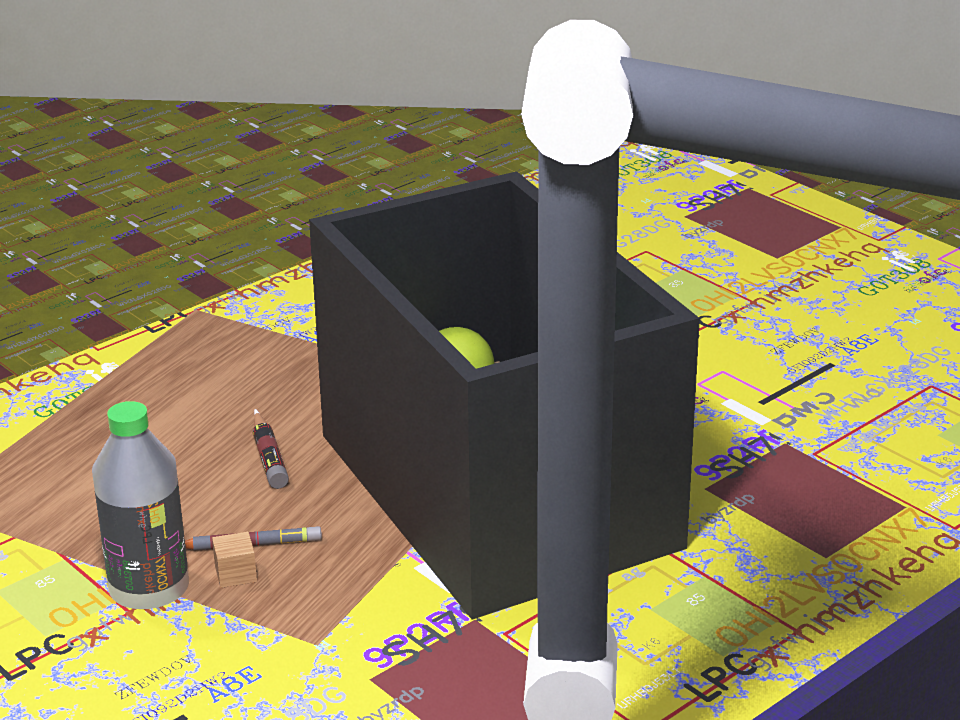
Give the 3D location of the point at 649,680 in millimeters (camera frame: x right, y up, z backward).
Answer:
(128, -242, -1431)

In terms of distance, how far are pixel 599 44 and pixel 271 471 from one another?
712 mm

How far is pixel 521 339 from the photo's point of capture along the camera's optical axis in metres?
1.74

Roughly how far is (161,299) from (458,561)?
2.41m

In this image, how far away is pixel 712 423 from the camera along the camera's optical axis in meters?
1.74

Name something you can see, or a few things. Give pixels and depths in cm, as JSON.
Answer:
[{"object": "block", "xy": [234, 559], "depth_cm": 152.3}]

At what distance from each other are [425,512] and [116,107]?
3.30 metres

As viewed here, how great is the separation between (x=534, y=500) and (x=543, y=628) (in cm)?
24.7

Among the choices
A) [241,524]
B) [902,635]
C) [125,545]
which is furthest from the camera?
[241,524]

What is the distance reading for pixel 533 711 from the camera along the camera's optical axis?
4.075ft

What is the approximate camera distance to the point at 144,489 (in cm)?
145.5

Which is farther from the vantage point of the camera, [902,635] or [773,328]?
[773,328]

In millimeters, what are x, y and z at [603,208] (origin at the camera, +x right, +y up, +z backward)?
(69, 85, -1068)

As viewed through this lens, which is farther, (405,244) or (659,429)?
(405,244)

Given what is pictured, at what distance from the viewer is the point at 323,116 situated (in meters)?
4.57

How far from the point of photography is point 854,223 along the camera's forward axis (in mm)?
2080

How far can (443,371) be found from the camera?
4.661 feet

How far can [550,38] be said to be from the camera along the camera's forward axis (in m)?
1.05
